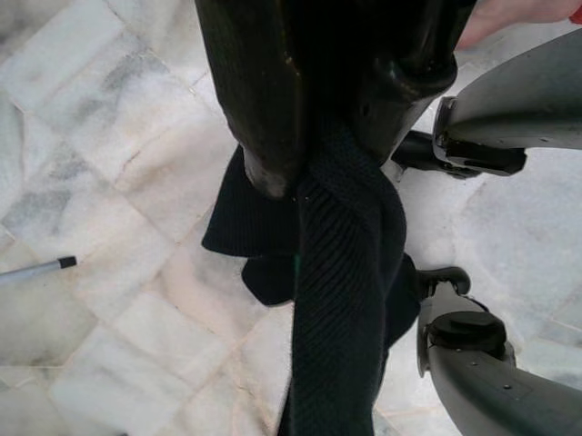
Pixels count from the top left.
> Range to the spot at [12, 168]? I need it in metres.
I'd say 0.841 m.
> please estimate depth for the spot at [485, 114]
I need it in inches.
Roughly 12.5 in from the viewpoint.
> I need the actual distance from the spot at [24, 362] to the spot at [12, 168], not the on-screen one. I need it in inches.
About 19.3 in.
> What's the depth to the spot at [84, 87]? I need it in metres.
Maybe 0.795 m.
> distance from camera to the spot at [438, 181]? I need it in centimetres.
Looks like 71.9 cm.
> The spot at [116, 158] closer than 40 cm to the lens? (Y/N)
N.
